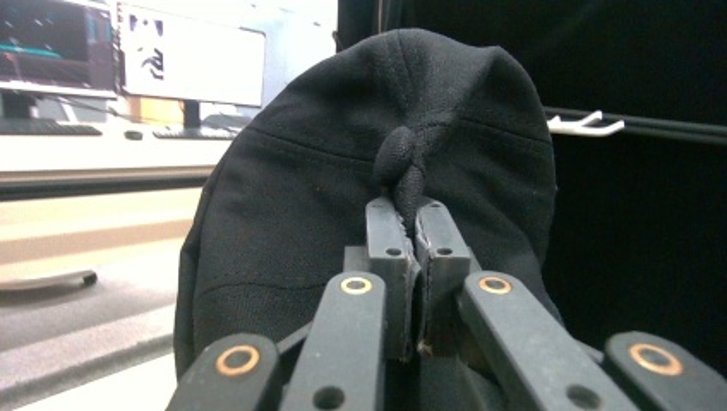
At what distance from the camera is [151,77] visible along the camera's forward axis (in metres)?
1.528

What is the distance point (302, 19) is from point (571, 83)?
3392 millimetres

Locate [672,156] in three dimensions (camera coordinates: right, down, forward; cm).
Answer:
(76.9, -12.3, 91.8)

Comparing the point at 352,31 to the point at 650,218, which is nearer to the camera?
the point at 650,218

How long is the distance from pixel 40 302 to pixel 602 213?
2053 millimetres

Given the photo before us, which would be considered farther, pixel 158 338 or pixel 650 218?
pixel 158 338

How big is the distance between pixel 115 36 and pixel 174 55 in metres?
0.213

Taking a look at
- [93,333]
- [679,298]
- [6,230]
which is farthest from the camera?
[93,333]

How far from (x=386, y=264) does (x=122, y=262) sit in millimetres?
2176

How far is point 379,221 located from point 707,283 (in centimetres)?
120.2

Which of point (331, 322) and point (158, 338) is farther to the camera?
point (158, 338)

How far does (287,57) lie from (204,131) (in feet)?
7.644

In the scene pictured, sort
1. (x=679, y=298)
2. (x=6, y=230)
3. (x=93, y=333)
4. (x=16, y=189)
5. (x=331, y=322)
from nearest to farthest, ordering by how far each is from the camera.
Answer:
(x=331, y=322) → (x=16, y=189) → (x=679, y=298) → (x=6, y=230) → (x=93, y=333)

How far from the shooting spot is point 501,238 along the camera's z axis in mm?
150

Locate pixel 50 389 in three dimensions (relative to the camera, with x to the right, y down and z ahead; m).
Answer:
(-0.942, 0.554, 1.113)

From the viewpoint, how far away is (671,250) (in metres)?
0.953

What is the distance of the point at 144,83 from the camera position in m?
1.515

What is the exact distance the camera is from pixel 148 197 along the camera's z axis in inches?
51.94

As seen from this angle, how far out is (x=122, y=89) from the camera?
57.99 inches

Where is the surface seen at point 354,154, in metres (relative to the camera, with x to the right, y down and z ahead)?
(-0.004, -0.020, 0.147)

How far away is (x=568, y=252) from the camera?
109.5 centimetres

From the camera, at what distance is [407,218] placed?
0.369ft

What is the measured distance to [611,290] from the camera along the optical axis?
104.2 centimetres
